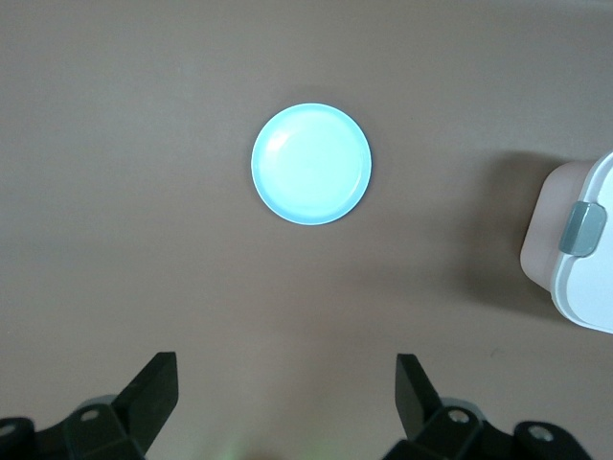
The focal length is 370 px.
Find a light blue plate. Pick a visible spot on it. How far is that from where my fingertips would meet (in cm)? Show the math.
Where the fingertips would meet: at (286, 374), depth ≈ 16.4 cm
Light blue plate: at (311, 165), depth ≈ 58.3 cm
Ahead = object depth - fingertip depth = 58.3 - 16.4 = 41.9 cm
Right of the fingertips ≈ 1.4 cm
Down from the fingertips ≈ -17.0 cm
Total distance = sqrt(ahead^2 + right^2 + down^2) = sqrt(41.9^2 + 1.4^2 + (-17.0)^2) = 45.2 cm
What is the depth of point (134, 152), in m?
0.59
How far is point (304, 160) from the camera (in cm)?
58.1
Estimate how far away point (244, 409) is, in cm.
67.2
